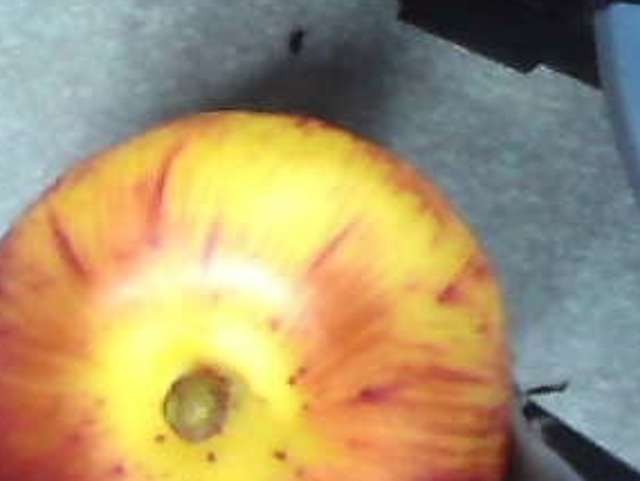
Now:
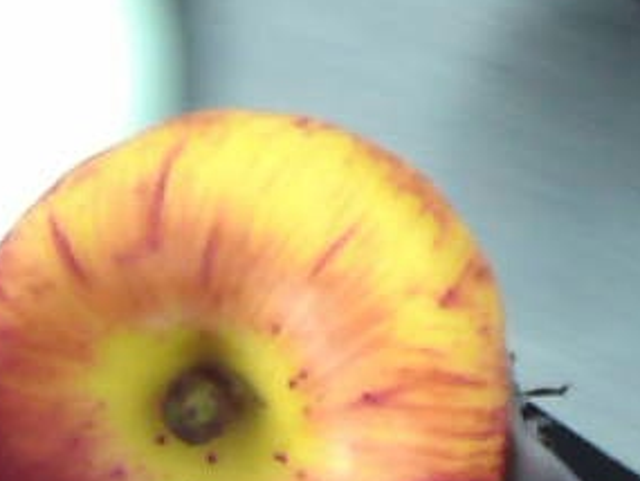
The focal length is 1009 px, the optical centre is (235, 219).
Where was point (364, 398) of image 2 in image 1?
moved
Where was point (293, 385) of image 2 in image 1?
moved
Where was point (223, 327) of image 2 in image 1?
moved
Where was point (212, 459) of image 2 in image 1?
moved
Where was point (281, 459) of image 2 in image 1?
moved
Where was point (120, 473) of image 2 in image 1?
moved
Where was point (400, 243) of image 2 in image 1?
moved
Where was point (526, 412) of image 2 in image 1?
on the gripper
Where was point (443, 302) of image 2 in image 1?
moved
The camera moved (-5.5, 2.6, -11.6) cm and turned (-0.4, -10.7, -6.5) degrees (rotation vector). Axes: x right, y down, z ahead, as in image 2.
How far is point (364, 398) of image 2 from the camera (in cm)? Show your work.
Match in image 1: it moved, so can't triangulate
Estimated depth ≈ 10.7 cm
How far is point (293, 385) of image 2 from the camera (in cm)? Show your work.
Match in image 1: it moved, so can't triangulate
Estimated depth ≈ 10.8 cm
